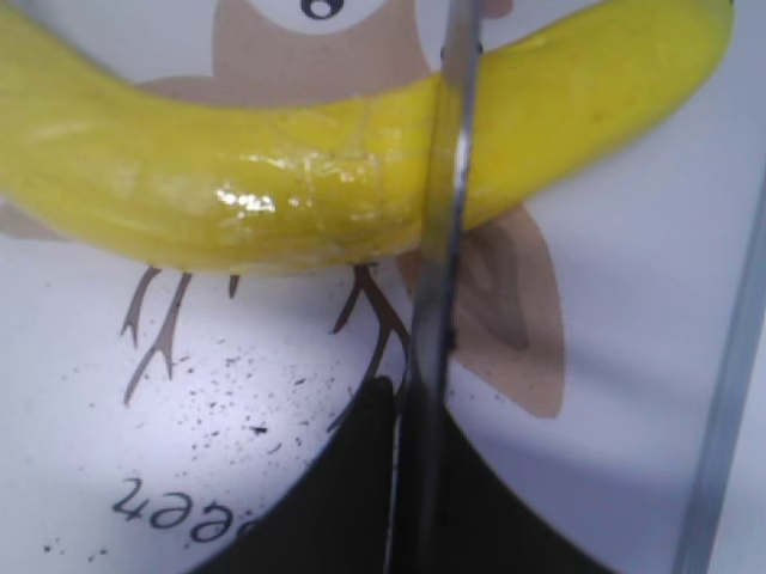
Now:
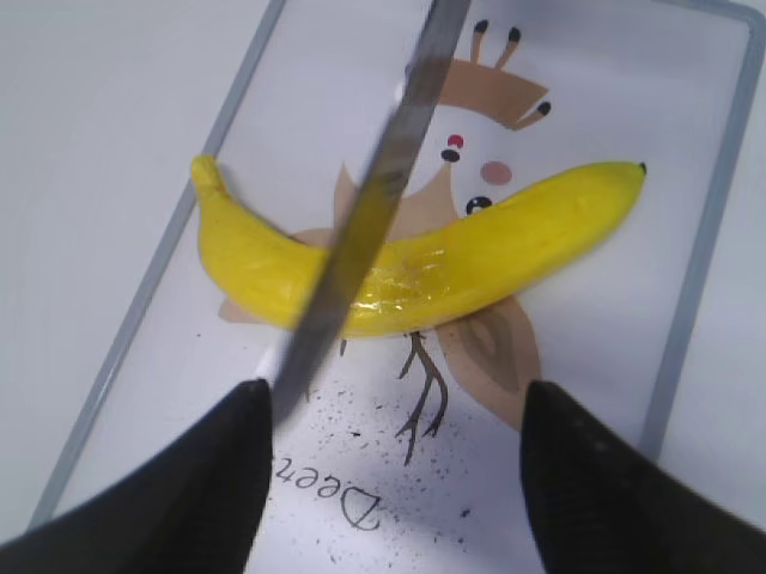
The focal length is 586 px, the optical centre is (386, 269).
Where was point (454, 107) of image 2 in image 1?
out of view
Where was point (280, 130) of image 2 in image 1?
out of view
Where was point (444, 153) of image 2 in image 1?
out of view
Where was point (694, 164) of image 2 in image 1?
out of view
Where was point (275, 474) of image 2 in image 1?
[111, 507]
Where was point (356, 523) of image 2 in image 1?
out of view
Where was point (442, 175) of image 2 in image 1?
out of view
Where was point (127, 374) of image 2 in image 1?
out of view
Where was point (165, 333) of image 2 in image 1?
out of view
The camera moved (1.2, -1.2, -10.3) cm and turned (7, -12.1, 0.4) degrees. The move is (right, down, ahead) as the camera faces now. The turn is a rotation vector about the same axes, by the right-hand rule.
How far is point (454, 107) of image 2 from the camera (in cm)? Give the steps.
In image 1: out of view, so can't triangulate
Depth by eye ≈ 26.7 cm
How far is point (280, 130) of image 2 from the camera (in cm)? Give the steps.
In image 1: out of view, so can't triangulate
Depth by eye ≈ 27.2 cm
